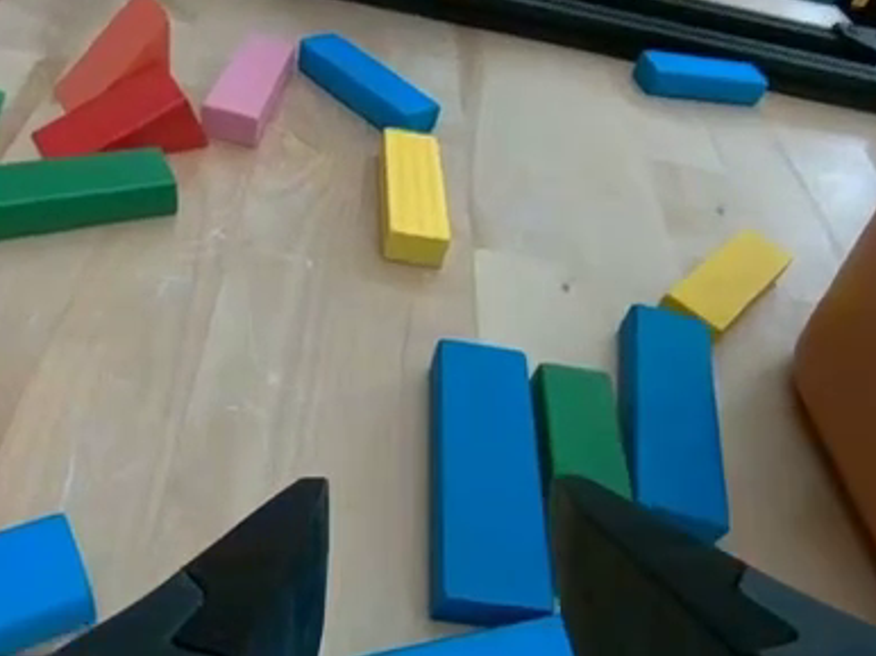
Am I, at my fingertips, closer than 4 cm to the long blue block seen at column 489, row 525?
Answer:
no
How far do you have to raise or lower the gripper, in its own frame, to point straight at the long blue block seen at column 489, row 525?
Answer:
5.0 cm down
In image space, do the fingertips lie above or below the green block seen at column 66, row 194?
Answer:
below
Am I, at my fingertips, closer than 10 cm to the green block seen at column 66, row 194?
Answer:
no
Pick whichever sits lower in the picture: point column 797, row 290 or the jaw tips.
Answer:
the jaw tips
